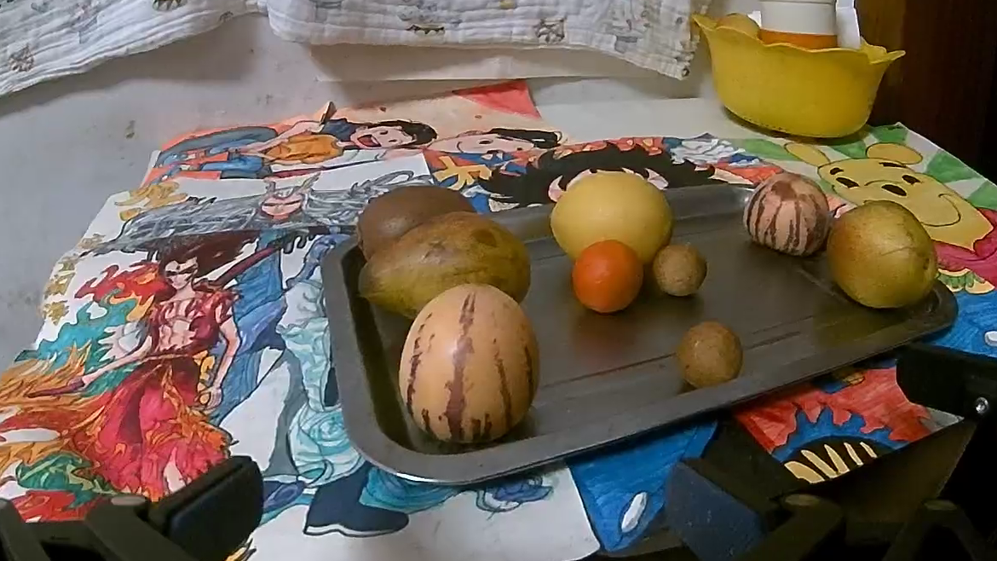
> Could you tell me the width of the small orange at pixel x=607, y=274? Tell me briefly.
Maybe 3cm.
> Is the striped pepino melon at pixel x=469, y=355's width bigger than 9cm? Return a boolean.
false
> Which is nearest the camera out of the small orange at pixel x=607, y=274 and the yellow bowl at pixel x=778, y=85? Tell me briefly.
Pretty sure it's the small orange.
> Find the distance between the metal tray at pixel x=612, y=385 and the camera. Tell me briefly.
25cm or so.
